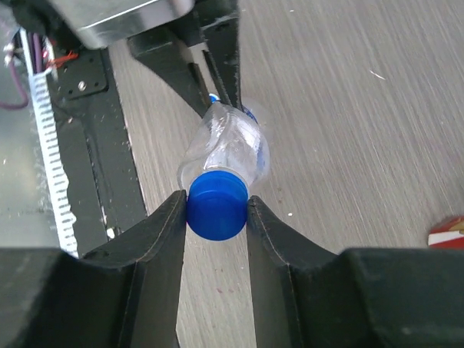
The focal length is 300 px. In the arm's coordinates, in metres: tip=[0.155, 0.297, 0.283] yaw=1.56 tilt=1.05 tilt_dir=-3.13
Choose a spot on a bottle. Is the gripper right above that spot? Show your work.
Bottle: pixel (234, 144)
Going straight down, the gripper lands at: (216, 199)
Error right in the picture ≈ 0.010 m
Error up in the picture ≈ 0.036 m
Picture right, in the arm's axes = (cos(yaw), sin(yaw)) = (cos(1.56), sin(1.56)) = (0.011, 1.000)
Picture up, in the arm's axes = (-sin(yaw), cos(yaw)) = (-1.000, 0.011)
Move = error right × picture right + error up × picture up = 0.010 × (0.011, 1.000) + 0.036 × (-1.000, 0.011) = (-0.036, 0.010) m
Goal = tip + move = (0.155, 0.297) + (-0.036, 0.010) = (0.119, 0.307) m
Distance to move = √((-0.036)² + 0.010²) = 0.037 m
Lined up (within 0.02 m)? 0.037 ≥ 0.02, so no
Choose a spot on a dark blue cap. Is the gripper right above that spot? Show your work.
Dark blue cap: pixel (217, 204)
Going straight down, the gripper lands at: (216, 199)
Error right in the picture ≈ 0.002 m
Error up in the picture ≈ -0.003 m
Picture right, in the arm's axes = (cos(yaw), sin(yaw)) = (cos(1.56), sin(1.56)) = (0.011, 1.000)
Picture up, in the arm's axes = (-sin(yaw), cos(yaw)) = (-1.000, 0.011)
Move = error right × picture right + error up × picture up = 0.002 × (0.011, 1.000) + (-0.003) × (-1.000, 0.011) = (0.003, 0.002) m
Goal = tip + move = (0.155, 0.297) + (0.003, 0.002) = (0.158, 0.299) m
Distance to move = √(0.003² + 0.002²) = 0.004 m
Lined up (within 0.02 m)? 0.004 < 0.02, so yes
